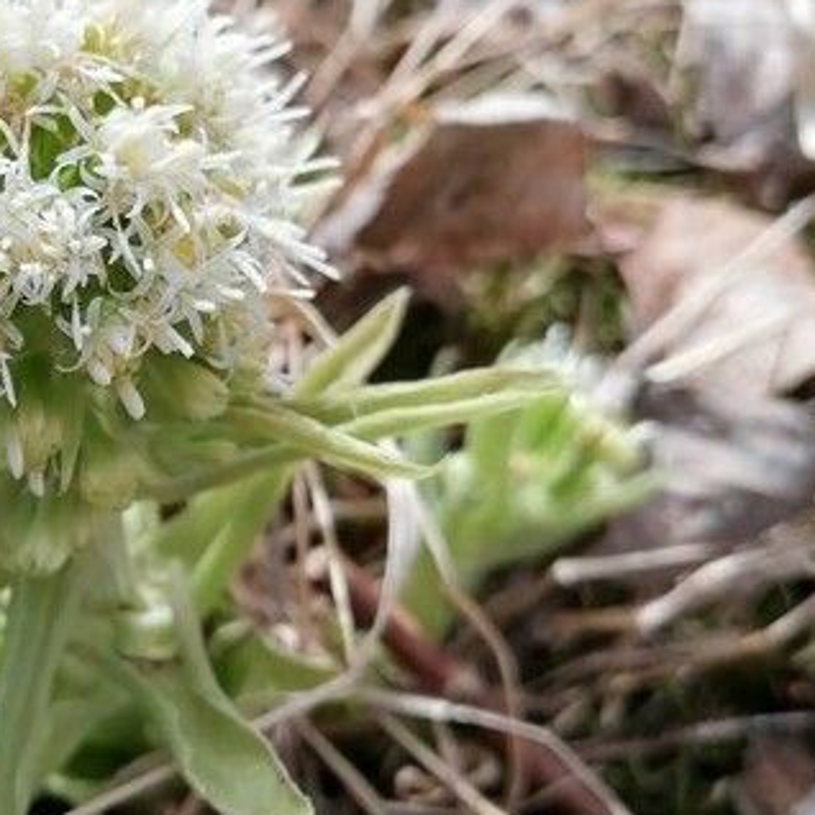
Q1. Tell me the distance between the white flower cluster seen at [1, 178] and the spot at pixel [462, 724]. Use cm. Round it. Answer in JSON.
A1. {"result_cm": 8}

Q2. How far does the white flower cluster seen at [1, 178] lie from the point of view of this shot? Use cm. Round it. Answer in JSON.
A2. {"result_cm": 20}

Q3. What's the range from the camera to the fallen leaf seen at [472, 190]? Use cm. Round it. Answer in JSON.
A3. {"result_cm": 28}

